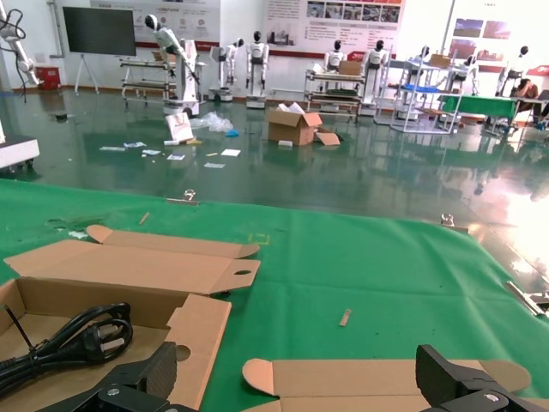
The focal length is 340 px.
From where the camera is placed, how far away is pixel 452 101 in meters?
5.024

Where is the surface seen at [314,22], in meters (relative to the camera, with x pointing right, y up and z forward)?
(0.637, 3.104, 5.585)

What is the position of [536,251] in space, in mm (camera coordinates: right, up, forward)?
(1844, -303, 2354)

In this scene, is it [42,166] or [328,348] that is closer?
[328,348]

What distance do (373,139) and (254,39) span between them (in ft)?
9.278

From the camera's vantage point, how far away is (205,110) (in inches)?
221.34

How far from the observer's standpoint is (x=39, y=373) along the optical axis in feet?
1.092

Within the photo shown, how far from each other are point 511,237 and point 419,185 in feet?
3.298

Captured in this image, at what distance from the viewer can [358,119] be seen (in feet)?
19.011

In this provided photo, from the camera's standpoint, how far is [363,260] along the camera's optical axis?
584 millimetres

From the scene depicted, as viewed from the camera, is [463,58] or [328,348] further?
[463,58]

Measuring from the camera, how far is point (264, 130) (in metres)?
4.835

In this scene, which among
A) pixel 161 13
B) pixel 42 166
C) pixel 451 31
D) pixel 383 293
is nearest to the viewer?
pixel 383 293

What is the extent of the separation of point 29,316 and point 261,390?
0.302m

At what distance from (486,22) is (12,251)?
6.449 meters

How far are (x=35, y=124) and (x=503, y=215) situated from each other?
208.35 inches

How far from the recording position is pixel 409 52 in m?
5.413

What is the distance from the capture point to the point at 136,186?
2780mm

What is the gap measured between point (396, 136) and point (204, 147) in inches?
109.96

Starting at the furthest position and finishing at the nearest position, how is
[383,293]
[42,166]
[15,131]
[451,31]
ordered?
[451,31] > [15,131] > [42,166] > [383,293]

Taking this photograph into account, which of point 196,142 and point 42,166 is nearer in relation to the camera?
point 42,166

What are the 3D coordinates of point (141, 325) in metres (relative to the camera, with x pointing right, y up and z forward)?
(-0.167, -0.145, 0.412)

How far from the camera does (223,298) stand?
46.6cm
